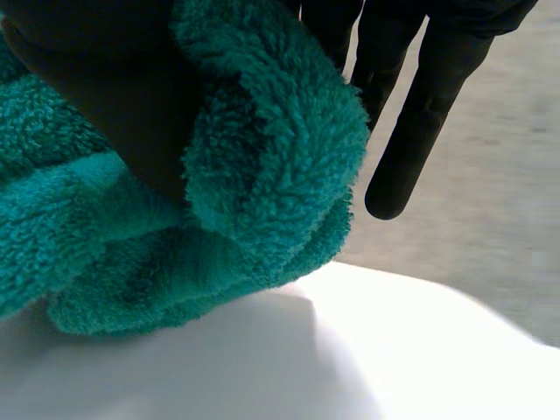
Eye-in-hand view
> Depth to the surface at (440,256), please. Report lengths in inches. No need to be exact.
around 20 in
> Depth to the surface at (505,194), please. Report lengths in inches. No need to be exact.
around 19 in
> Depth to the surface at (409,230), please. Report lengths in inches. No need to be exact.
around 19 in
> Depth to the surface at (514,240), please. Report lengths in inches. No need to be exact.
around 20 in
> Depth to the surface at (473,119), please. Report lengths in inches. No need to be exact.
around 18 in
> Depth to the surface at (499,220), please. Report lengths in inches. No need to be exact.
around 19 in
